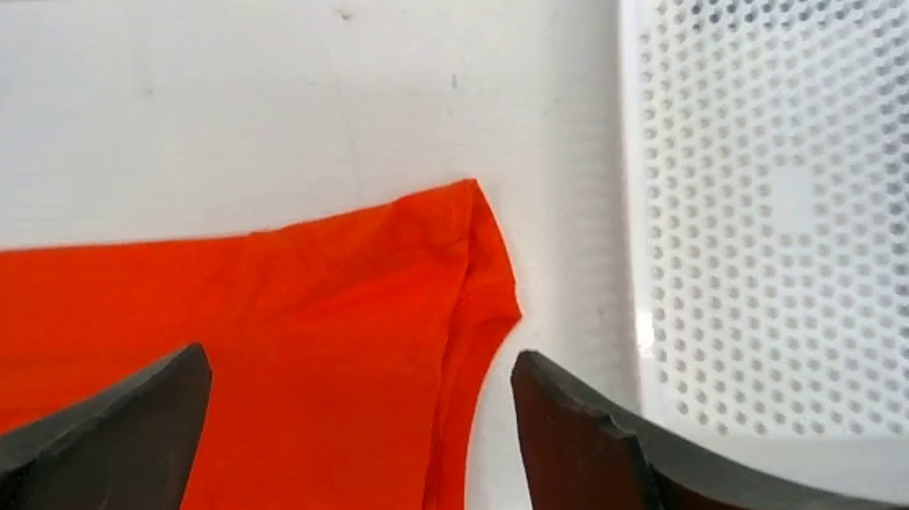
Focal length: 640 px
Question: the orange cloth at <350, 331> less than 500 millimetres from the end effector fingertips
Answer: yes

